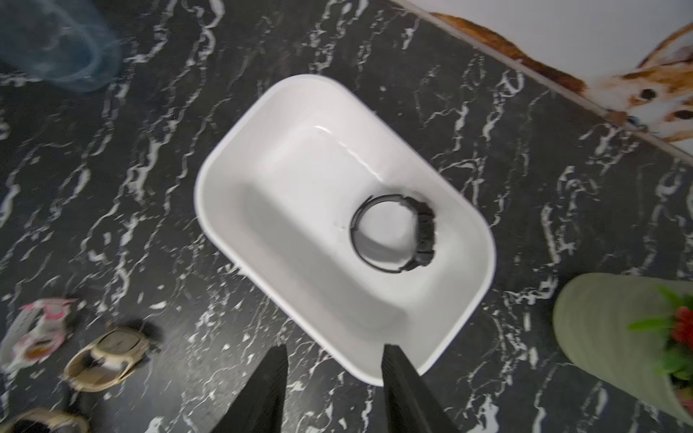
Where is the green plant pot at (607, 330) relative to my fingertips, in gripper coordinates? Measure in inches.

right: 9.3 inches; down: 3.5 inches; forward: 3.5 inches

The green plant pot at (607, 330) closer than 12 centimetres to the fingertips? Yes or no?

no

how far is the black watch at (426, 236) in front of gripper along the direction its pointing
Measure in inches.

5.2 inches

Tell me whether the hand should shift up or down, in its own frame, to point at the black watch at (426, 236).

down

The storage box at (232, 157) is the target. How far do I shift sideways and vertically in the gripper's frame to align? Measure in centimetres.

left: 9.8 centimetres; up: 3.5 centimetres

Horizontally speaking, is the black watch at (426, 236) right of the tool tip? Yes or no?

yes

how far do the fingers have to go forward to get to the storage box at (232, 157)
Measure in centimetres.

15.8 centimetres

